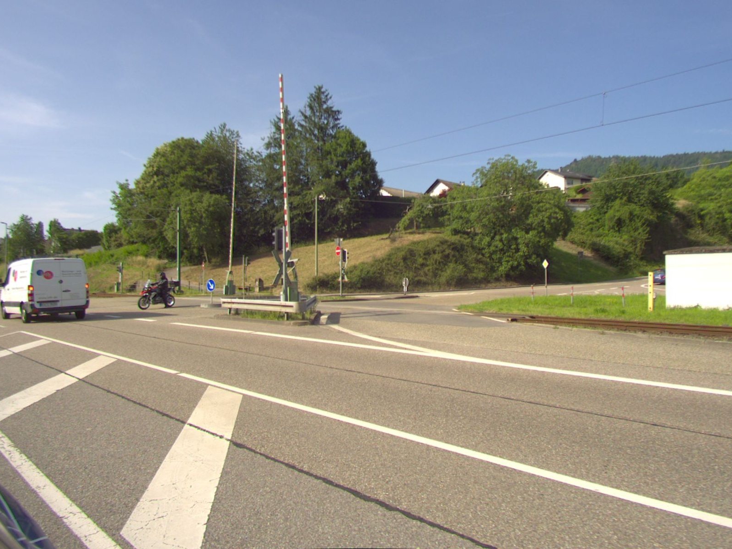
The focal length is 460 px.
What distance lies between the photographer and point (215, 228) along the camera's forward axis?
5244 cm

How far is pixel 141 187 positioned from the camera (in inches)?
2419

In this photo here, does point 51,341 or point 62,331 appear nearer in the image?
point 51,341

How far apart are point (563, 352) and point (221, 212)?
49812 millimetres

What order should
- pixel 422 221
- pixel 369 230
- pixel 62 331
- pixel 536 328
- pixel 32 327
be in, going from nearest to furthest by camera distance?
pixel 536 328, pixel 62 331, pixel 32 327, pixel 422 221, pixel 369 230

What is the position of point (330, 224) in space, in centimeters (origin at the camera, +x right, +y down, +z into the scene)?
(-470, -646, 6062)

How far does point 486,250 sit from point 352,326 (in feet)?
137

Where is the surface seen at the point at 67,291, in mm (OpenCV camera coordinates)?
(-10324, 572, 15725)

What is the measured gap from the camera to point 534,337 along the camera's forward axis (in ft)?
33.4

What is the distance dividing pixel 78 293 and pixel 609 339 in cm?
1654

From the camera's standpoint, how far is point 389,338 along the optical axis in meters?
10.4

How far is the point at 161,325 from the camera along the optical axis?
14016mm

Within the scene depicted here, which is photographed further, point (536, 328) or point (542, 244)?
point (542, 244)

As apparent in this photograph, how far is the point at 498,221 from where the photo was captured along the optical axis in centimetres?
5067

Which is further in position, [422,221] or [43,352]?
[422,221]

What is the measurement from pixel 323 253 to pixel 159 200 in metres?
23.4

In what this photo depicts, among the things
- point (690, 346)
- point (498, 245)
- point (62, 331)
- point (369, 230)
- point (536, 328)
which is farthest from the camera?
point (369, 230)

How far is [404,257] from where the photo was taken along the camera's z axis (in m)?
46.4

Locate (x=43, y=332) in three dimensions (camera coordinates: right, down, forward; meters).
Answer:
(-9.01, 1.59, 12.69)

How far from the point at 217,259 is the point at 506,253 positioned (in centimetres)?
3767

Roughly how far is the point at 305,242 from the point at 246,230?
794 cm

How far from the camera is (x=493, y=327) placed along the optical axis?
39.9 ft

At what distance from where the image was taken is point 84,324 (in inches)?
590
